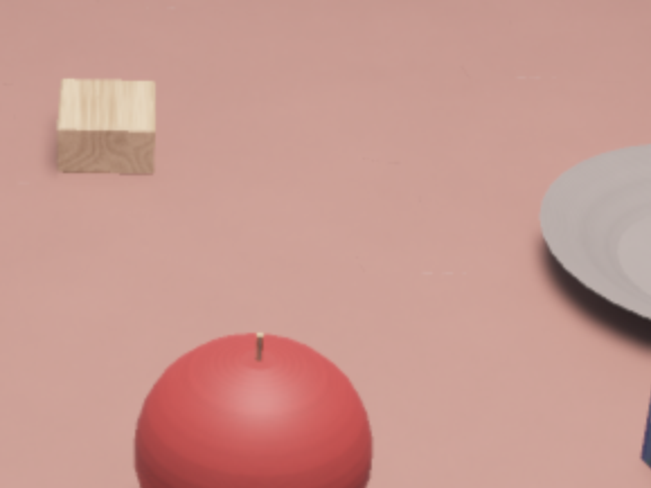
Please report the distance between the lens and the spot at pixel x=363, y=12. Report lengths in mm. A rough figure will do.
approx. 1166 mm
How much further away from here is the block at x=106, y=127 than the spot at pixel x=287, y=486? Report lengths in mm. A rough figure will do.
approx. 259 mm
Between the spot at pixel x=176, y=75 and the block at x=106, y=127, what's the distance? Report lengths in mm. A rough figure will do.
approx. 107 mm
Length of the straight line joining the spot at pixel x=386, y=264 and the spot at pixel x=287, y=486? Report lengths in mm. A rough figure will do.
approx. 235 mm
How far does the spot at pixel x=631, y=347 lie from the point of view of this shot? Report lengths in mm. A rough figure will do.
approx. 910 mm
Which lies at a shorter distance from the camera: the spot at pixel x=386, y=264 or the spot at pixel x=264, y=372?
the spot at pixel x=264, y=372
